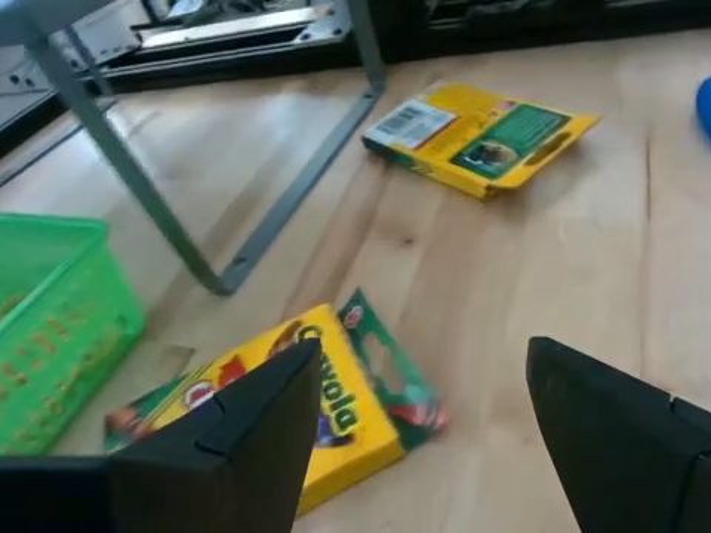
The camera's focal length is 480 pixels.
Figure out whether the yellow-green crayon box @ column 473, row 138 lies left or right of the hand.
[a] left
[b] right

[b] right

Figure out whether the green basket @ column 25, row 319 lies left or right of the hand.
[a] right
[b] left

[b] left

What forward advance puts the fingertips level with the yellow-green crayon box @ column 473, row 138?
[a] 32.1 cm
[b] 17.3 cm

[b] 17.3 cm

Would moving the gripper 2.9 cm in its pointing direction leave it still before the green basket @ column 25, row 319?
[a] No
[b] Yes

[b] Yes

